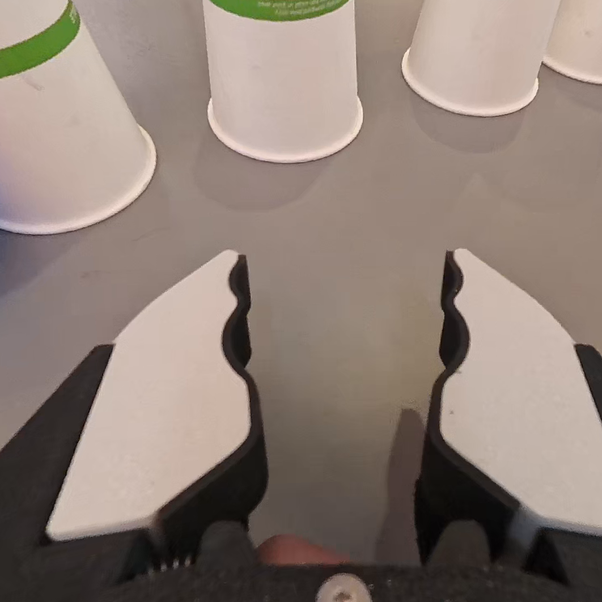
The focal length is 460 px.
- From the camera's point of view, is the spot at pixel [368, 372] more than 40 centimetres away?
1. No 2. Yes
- 1.
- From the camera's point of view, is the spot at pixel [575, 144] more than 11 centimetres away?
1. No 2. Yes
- 2.
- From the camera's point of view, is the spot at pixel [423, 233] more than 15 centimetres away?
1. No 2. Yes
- 2.
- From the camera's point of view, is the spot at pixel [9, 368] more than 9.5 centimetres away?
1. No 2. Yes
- 2.
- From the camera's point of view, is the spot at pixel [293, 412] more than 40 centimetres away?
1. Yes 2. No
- 2.
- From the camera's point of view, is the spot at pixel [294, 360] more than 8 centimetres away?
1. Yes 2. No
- 1.
